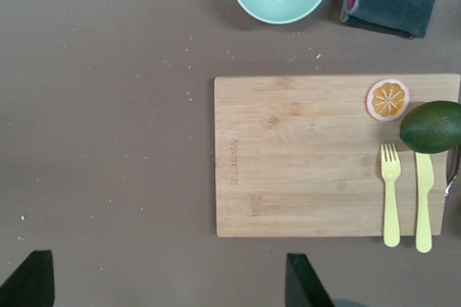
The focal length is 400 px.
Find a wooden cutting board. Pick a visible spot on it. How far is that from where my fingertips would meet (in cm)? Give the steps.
Where the fingertips would meet: at (173, 262), depth ≈ 16.4 cm
Wooden cutting board: at (297, 138), depth ≈ 54.7 cm
Ahead = object depth − fingertip depth = 54.7 − 16.4 = 38.3 cm
Right of the fingertips ≈ 14.6 cm
Down from the fingertips ≈ -3.3 cm
Distance = √(ahead² + right² + down²) = √(38.3² + 14.6² + (-3.3)²) = 41.1 cm
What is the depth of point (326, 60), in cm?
53.6
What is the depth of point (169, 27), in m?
0.535
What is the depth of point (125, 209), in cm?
59.9
